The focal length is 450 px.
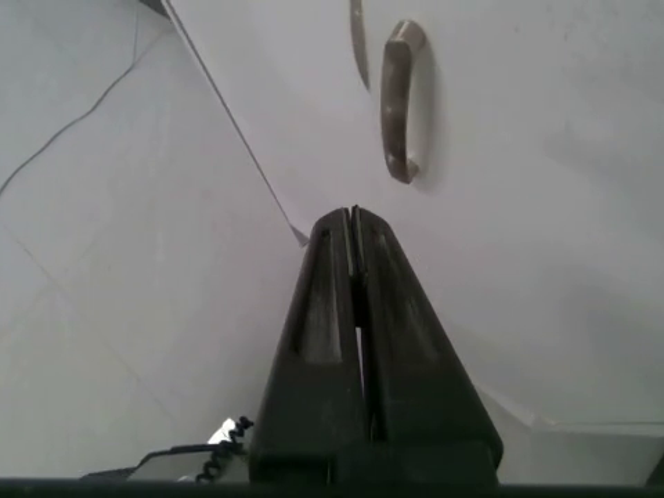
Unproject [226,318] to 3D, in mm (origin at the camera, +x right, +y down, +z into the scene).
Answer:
(-235, 154, 993)

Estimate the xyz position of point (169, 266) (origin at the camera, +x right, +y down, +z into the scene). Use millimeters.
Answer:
(-385, 41, 1058)

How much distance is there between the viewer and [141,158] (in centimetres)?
117.5

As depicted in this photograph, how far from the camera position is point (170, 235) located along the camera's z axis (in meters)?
1.08

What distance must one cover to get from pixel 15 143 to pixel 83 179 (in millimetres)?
291

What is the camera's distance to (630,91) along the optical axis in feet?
0.58

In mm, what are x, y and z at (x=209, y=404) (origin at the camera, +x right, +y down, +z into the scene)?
(-257, 325, 938)

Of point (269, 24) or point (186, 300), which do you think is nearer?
point (269, 24)

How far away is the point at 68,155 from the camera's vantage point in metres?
1.23

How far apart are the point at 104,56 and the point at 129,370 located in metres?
0.94

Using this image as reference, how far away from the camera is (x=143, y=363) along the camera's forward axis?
0.99m

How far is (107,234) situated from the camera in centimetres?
111.7

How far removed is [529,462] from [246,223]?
747mm

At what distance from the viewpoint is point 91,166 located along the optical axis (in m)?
1.20

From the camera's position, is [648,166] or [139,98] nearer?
[648,166]

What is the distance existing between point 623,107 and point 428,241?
0.27m

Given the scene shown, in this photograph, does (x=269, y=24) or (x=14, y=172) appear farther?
(x=14, y=172)

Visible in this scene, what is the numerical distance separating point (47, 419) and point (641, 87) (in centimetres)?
118.2

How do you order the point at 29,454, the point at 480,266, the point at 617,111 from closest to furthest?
the point at 617,111
the point at 480,266
the point at 29,454

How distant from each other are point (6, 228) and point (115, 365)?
53.0 cm

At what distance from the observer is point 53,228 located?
115.3 centimetres

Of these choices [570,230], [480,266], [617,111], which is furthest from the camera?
[480,266]

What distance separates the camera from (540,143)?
0.23 m
